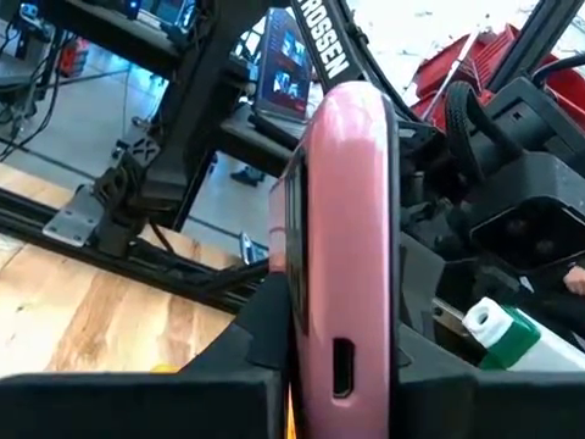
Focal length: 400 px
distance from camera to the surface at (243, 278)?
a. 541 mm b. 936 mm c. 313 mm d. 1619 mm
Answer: a. 541 mm
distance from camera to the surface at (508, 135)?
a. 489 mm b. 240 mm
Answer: b. 240 mm
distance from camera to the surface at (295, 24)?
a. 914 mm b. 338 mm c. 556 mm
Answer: a. 914 mm
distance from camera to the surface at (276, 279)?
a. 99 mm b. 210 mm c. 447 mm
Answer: a. 99 mm
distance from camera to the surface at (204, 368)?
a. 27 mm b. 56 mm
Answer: b. 56 mm
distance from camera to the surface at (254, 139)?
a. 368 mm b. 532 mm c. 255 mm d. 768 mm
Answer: d. 768 mm
